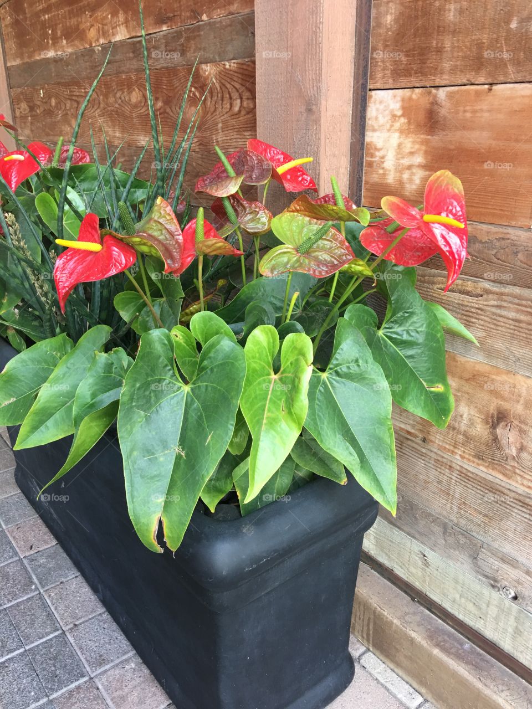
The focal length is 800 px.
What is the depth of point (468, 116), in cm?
108.2
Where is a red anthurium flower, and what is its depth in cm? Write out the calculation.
Location: (425, 227)
Edges: (373, 252), (464, 207)
Size in pixels = sqrt((464 - 373)**2 + (252 - 207)**2) = 102 px
True size ~ 12.0 cm
Distance = focal length * true size / size in pixels = 800 * 12.0 / 102 = 94.1 cm
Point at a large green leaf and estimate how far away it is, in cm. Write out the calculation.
Location: (176, 430)
Edges: (148, 546), (212, 338)
Size in pixels = sqrt((212 - 148)**2 + (546 - 338)**2) = 218 px
True size ~ 25.7 cm
Distance = focal length * true size / size in pixels = 800 * 25.7 / 218 = 94.3 cm
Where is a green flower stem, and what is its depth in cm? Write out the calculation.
Location: (352, 287)
Edges: (313, 347), (403, 229)
Size in pixels = sqrt((403 - 313)**2 + (347 - 229)**2) = 148 px
True size ~ 20.0 cm
Distance = focal length * true size / size in pixels = 800 * 20.0 / 148 = 108.1 cm
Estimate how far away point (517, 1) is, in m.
1.00
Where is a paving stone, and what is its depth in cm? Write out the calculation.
Location: (99, 642)
Edges: (75, 627), (123, 657)
Size in pixels = sqrt((123 - 75)**2 + (657 - 627)**2) = 57 px
True size ~ 9.8 cm
Distance = focal length * true size / size in pixels = 800 * 9.8 / 57 = 137.5 cm
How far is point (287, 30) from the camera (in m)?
1.19
